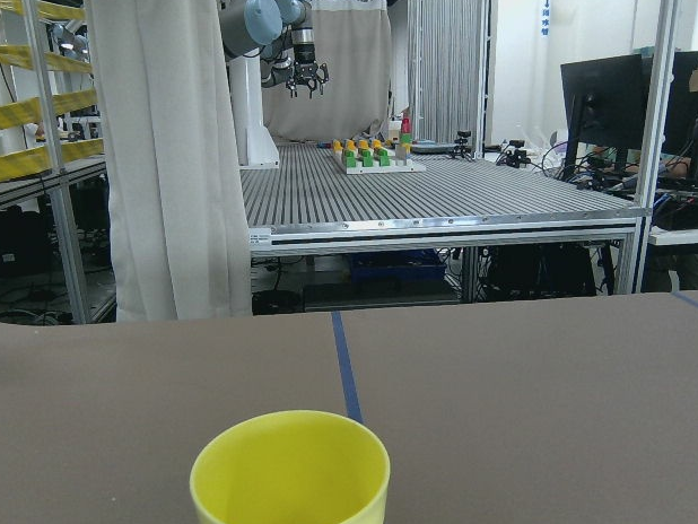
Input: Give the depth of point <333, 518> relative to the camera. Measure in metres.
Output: 0.243m
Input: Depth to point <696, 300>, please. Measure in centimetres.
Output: 58.4cm
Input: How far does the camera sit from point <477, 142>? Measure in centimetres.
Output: 234.8cm
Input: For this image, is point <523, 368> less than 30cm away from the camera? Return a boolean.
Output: False
